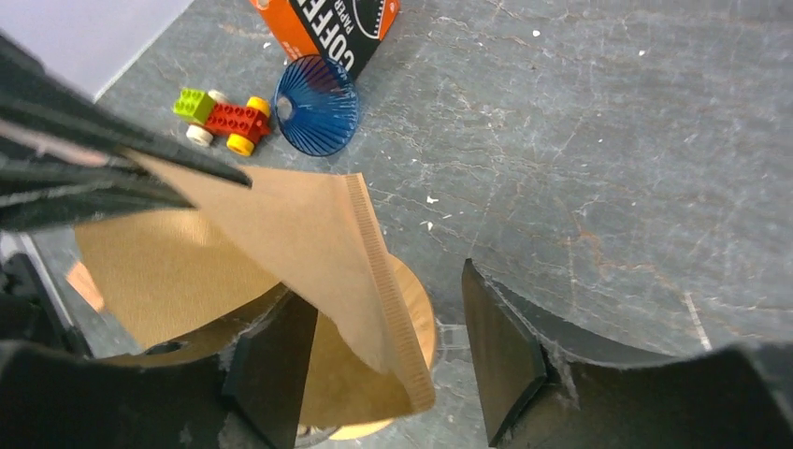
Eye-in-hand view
Prompt: Is the blue cone located at (318, 105) on the left or right of the gripper as seen in the photo? Answer in JSON.
Response: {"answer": "left"}

Prompt: How far do I need to slide sideways to line up with the orange filter box located at (327, 28) (inches)? Answer in JSON. Use signs: + is right.
Response: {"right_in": -2.4}

